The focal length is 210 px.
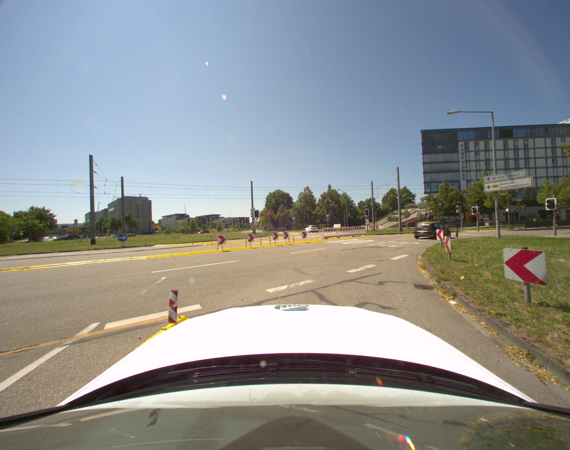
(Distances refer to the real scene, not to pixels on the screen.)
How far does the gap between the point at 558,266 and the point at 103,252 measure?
65.7 feet

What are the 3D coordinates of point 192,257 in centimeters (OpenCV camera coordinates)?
(-457, 158, 1007)

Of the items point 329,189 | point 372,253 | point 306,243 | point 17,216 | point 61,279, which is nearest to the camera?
point 61,279

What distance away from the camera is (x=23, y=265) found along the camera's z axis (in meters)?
9.49

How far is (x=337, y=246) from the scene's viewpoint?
1354 cm

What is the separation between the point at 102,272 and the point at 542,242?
21798mm

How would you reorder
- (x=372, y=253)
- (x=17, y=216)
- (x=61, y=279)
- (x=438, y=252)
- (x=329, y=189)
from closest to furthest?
(x=61, y=279), (x=438, y=252), (x=372, y=253), (x=329, y=189), (x=17, y=216)

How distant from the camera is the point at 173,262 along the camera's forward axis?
29.5ft

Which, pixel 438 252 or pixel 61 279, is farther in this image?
pixel 438 252

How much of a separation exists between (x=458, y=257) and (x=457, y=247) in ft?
13.4

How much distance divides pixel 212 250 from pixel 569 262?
1406 cm

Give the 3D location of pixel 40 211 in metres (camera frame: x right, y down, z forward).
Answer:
(-82.37, -4.17, 70.63)

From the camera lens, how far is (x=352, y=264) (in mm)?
7770

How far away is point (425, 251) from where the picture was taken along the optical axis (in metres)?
9.52

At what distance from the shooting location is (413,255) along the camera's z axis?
9.20 meters

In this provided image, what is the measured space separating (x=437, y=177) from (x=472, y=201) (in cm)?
1545

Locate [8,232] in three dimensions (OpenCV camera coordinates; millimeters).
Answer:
(-75778, 2337, 57689)

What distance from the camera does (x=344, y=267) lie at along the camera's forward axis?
7.23m

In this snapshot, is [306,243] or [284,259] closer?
[284,259]

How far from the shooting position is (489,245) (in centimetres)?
1072

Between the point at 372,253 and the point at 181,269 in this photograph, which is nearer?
the point at 181,269

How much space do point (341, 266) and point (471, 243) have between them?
9155 mm

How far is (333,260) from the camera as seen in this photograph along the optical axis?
28.6 feet
